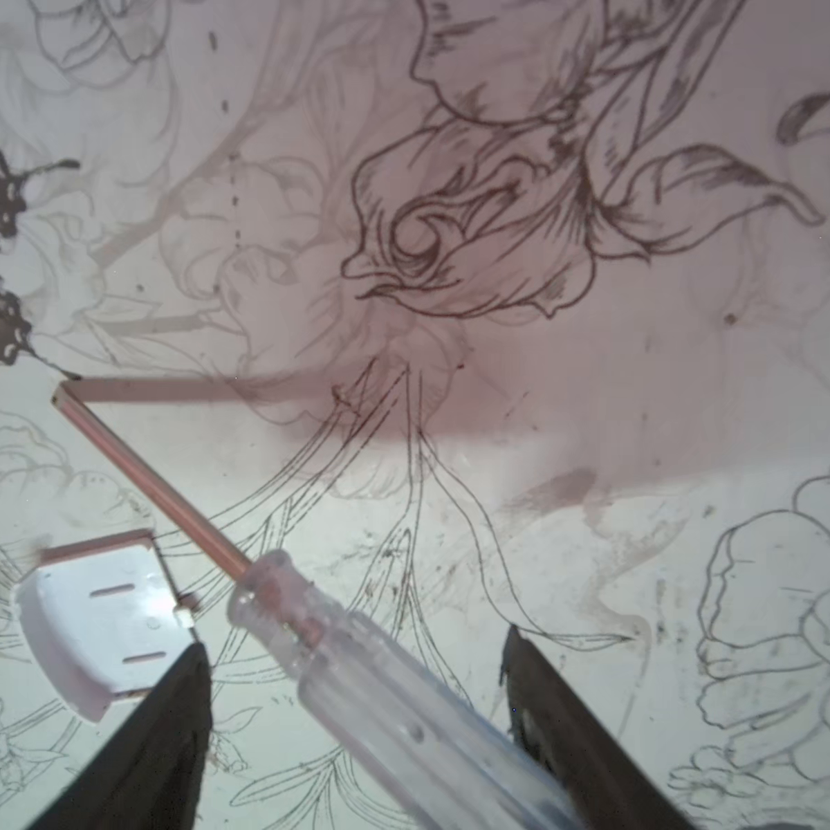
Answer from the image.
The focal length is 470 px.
Question: tcp to the white battery cover at (106, 617) along the approach axis, how far
Answer: 35 mm along the approach axis.

Question: In order to align with the white battery cover at (106, 617), should the arm translate left or right?
Answer: Hmm, left.

